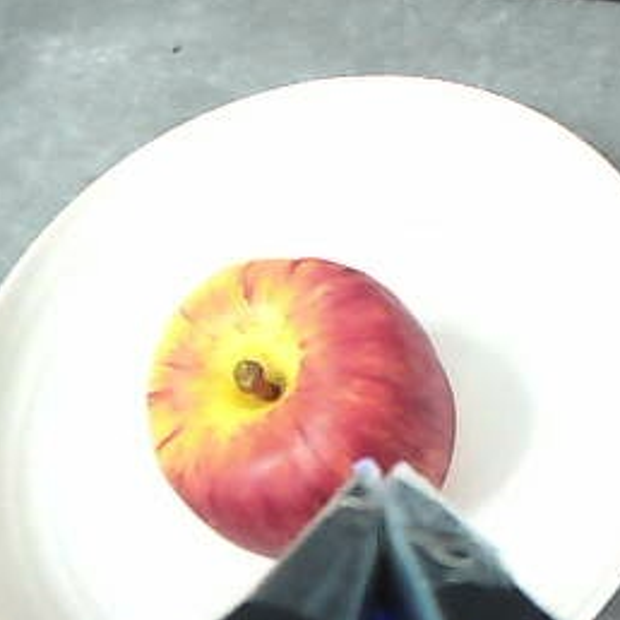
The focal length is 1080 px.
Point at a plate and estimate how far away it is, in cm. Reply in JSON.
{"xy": [534, 265], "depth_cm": 30.3}
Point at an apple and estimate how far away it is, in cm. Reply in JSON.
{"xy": [294, 368], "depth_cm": 23.5}
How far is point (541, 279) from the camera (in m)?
0.300
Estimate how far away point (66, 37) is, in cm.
42.2
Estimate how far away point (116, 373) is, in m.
0.320
